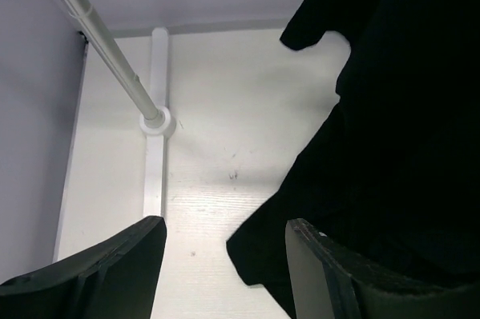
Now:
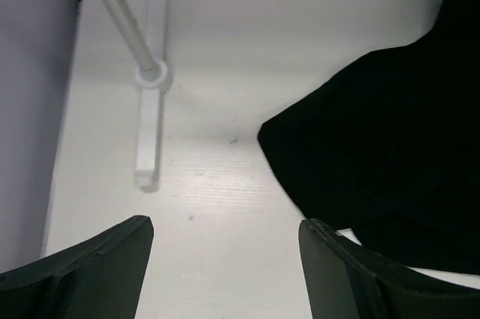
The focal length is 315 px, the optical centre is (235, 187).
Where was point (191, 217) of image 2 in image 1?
[193, 253]
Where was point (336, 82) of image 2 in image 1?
[334, 116]
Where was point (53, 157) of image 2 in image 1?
[61, 195]
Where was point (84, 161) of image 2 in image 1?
[90, 198]
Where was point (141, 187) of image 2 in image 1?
hidden
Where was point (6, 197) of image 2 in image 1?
[16, 237]
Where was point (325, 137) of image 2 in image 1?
[324, 171]
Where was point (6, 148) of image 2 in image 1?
[16, 190]
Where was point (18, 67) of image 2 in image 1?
[28, 112]
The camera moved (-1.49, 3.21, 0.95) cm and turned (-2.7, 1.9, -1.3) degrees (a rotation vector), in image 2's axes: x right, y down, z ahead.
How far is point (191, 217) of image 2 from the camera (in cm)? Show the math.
Same point in image 1: (193, 253)
Lens distortion: small
With the camera's turn undone = (193, 253) rotated by (2.7, -1.9, 1.3) degrees = (181, 237)
Shift in y = 237 - 217 = 20 px
Pixels from centre = 237 - 187 = 50 px
Depth = (focal length * move down - pixels from centre * move ahead) / shift = (315 * 3.21 - 50 * 0.95) / 20 = (1011.15 - 47.5) / 20 = 963.65 / 20 = 48.2 cm
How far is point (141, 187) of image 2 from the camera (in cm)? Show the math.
Same point in image 1: hidden, so can't triangulate
Depth by eye ~ 48.7 cm
